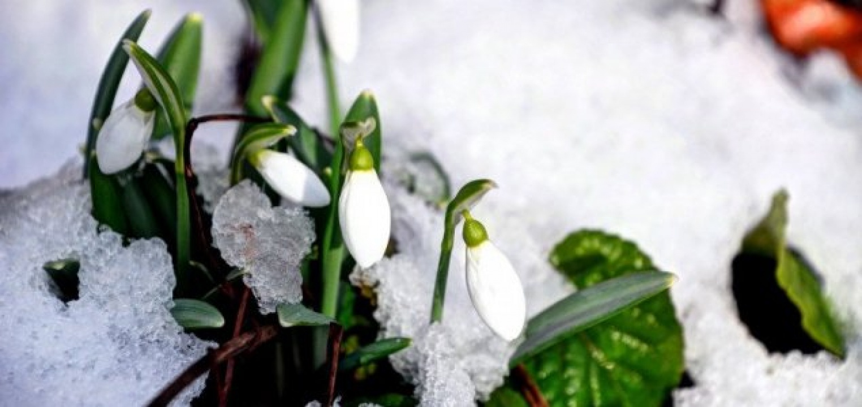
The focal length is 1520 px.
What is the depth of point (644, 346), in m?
0.331
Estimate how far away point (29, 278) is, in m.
0.288
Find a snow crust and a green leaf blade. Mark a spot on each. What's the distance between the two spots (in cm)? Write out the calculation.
Snow crust: at (264, 243), depth: about 27.7 cm
Green leaf blade: at (589, 310), depth: about 29.2 cm
Gap in the image plane: about 6.2 cm
Depth gap = 29.2 - 27.7 = 1.5 cm
Straight-line distance = sqrt(gap in the image plane^2 + depth gap^2) = sqrt(6.2^2 + 1.5^2) = 6.4 cm
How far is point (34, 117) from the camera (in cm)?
40.4
